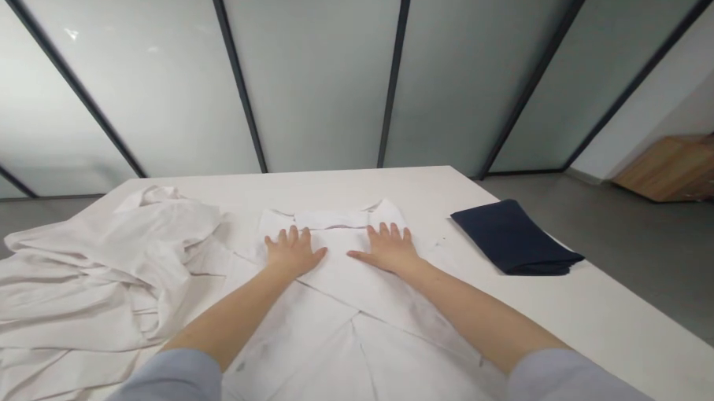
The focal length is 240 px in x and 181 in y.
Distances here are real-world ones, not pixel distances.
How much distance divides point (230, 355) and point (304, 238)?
0.925 feet

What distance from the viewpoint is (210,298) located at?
378mm

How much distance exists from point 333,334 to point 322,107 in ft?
6.131

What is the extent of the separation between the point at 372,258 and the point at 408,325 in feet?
0.536

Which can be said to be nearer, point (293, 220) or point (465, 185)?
point (293, 220)

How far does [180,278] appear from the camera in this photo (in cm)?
36.9

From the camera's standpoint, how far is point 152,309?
1.097 feet

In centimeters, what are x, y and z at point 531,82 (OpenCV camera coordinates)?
(117.1, -104.8, 190.8)

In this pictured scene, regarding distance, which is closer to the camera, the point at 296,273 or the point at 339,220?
the point at 296,273

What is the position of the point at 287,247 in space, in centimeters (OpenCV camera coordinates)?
(-13.4, 12.2, 45.2)

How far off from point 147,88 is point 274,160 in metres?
0.974

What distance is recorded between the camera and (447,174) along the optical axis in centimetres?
91.5

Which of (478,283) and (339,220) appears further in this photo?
(339,220)

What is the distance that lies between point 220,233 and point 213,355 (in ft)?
1.220

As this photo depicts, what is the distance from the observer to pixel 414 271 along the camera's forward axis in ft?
1.352

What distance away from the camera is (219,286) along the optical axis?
0.408m

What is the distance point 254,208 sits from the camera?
25.44 inches

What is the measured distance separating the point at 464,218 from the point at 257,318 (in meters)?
0.540

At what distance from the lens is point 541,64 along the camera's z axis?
181.5cm

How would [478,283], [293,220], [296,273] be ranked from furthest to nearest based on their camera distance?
[293,220] > [478,283] > [296,273]

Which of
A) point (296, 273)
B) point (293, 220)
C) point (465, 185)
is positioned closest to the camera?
point (296, 273)

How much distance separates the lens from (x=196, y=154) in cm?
188.4

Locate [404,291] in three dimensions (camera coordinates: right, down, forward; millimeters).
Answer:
(83, 215, 426)
